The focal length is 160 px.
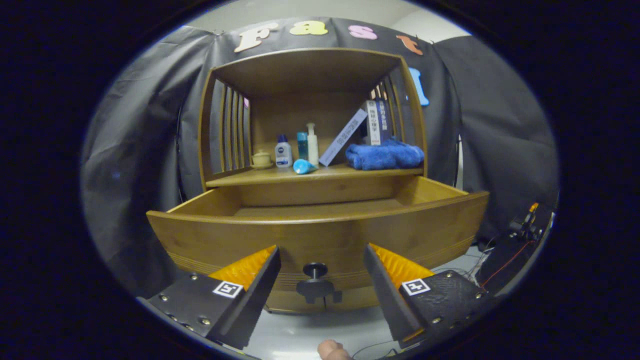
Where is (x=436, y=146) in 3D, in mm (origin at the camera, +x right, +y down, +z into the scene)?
(621, -252, 723)

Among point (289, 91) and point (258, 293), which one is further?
point (289, 91)

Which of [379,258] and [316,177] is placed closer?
[379,258]

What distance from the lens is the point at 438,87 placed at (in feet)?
2.009

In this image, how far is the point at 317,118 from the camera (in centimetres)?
58.9

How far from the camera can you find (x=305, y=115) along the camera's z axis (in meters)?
0.583

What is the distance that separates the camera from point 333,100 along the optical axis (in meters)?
0.574

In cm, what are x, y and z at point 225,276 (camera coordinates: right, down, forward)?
(-6.7, 7.0, 8.0)

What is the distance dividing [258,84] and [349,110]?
1.332 ft

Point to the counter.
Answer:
[320,175]

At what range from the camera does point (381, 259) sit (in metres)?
0.116

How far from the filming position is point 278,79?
0.502 m

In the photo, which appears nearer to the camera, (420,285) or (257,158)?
(420,285)

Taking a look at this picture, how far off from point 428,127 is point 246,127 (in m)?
0.876

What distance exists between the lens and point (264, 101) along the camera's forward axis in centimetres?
55.1

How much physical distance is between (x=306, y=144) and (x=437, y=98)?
2.723 feet

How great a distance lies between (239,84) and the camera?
1.519ft

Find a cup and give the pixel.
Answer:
(262,159)

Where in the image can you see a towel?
(383, 155)

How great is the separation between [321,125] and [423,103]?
0.580 metres

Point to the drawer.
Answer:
[320,225]
